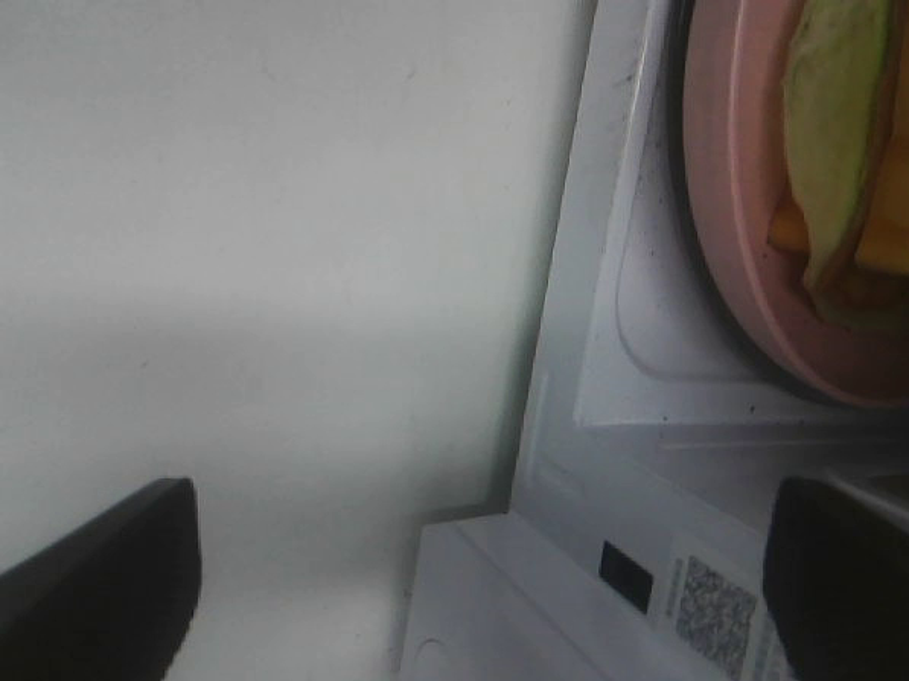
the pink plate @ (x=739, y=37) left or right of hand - right
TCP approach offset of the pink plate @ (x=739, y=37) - 104 mm
